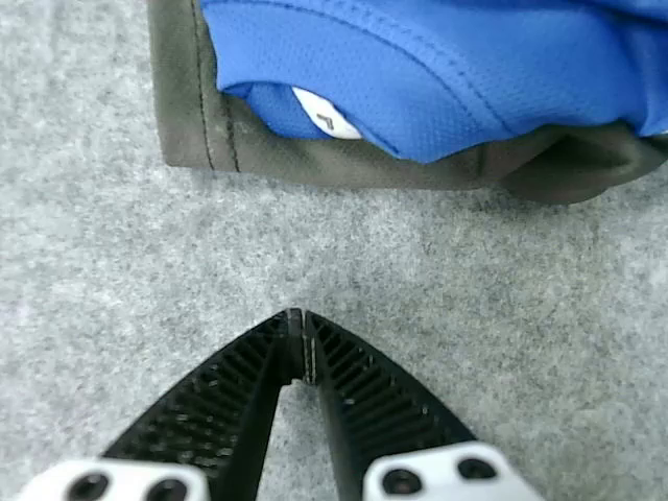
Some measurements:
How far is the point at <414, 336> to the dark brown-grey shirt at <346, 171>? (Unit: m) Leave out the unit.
0.059
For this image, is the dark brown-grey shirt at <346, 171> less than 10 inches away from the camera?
yes
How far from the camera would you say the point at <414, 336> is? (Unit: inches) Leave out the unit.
6.1
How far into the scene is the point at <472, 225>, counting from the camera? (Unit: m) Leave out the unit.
0.159
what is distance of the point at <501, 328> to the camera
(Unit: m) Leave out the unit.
0.155
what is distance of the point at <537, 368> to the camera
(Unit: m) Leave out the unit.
0.153
